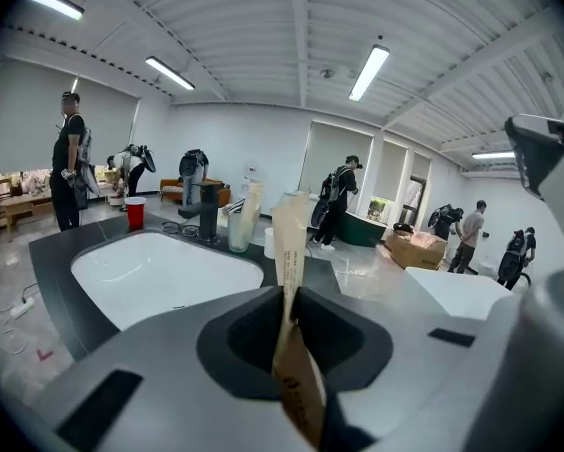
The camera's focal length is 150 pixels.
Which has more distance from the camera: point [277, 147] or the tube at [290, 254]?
point [277, 147]
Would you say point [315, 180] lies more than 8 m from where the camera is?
no
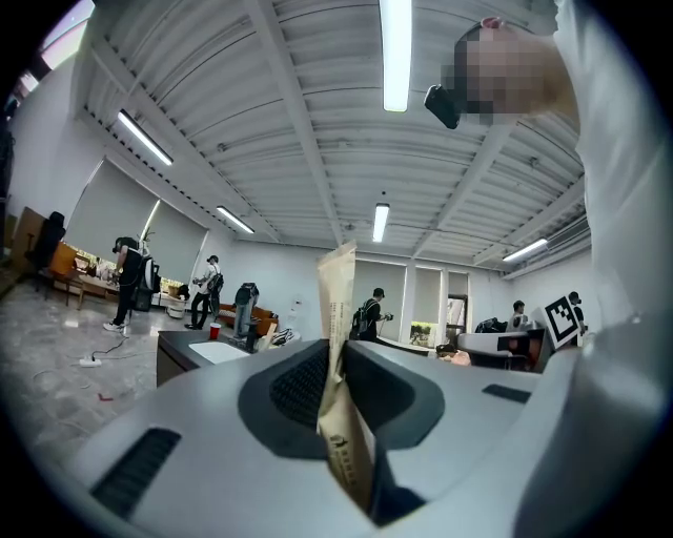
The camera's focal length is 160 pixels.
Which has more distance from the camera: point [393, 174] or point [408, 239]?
point [408, 239]
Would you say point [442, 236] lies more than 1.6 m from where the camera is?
yes
